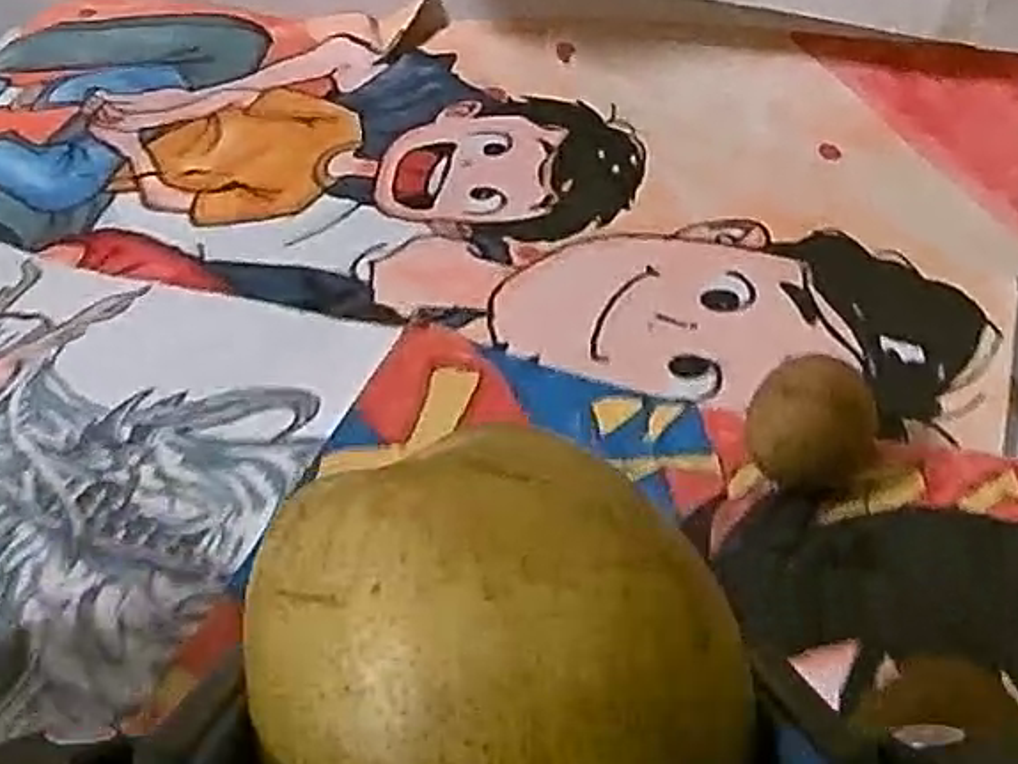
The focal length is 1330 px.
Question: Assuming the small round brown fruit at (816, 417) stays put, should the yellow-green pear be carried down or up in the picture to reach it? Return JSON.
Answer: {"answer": "up"}

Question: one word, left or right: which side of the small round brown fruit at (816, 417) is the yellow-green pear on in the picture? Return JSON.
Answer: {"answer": "left"}

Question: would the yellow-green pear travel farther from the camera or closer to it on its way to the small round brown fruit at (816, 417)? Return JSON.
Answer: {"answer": "farther"}

